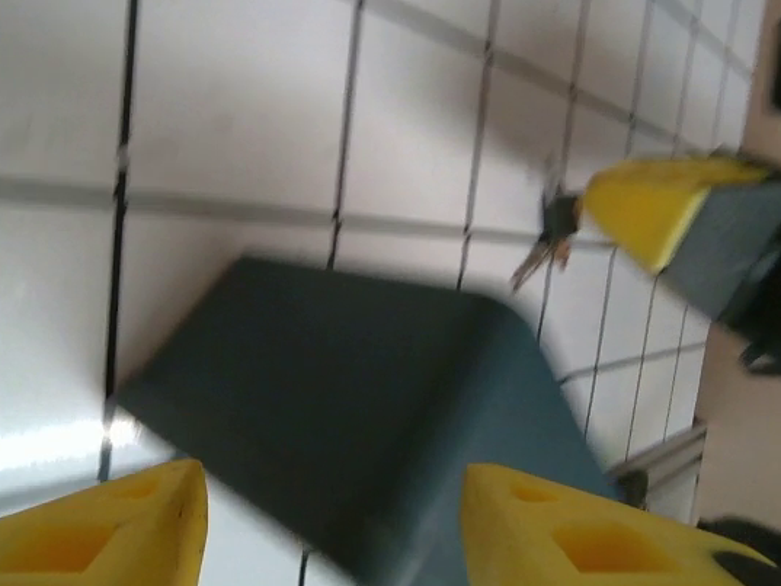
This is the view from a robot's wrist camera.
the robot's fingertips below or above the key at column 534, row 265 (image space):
below
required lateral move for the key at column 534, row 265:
right
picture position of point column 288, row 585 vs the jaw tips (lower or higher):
lower
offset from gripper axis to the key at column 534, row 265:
0.136 metres to the right, 0.089 metres down
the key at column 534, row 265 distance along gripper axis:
0.278 metres
